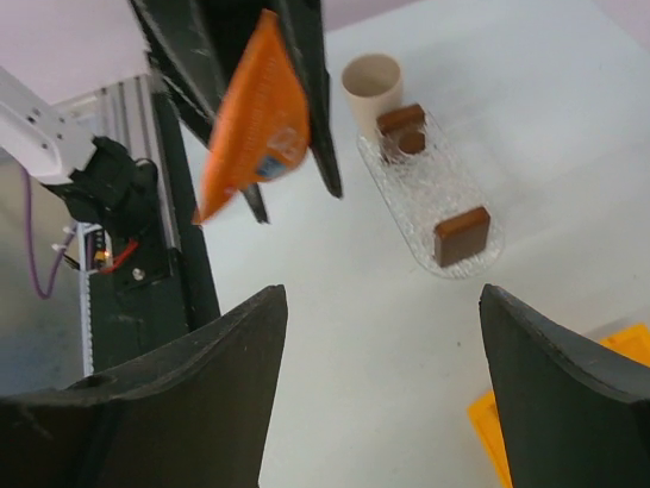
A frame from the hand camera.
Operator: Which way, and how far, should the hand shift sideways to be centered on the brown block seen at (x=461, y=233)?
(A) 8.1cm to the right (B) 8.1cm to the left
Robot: A
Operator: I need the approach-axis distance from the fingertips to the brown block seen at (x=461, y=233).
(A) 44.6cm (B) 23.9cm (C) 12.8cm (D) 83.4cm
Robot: B
